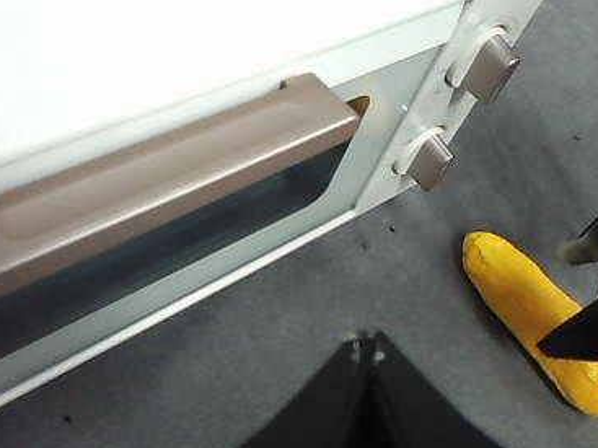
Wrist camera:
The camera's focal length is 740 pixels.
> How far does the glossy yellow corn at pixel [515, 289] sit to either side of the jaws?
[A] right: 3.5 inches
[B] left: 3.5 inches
[A]
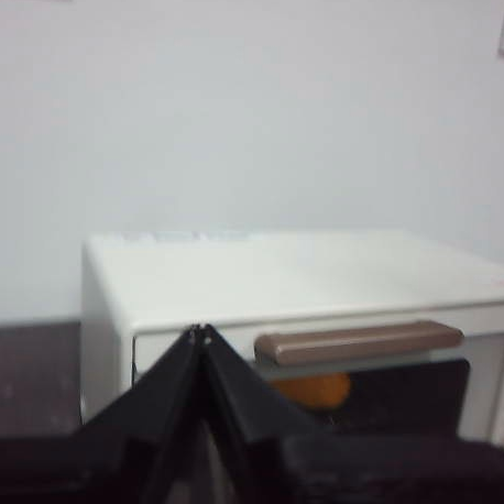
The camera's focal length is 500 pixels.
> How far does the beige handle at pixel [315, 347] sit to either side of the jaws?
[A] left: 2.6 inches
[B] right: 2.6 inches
[B]
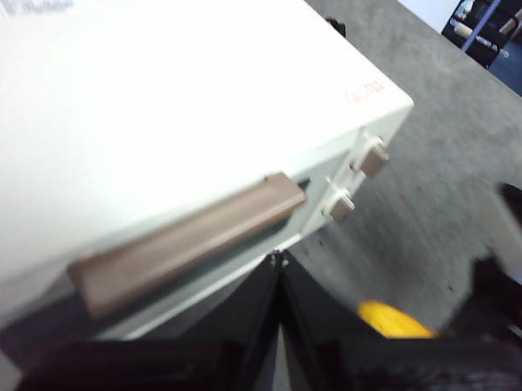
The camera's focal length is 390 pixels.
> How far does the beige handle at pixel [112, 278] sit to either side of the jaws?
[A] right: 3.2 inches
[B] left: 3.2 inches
[B]
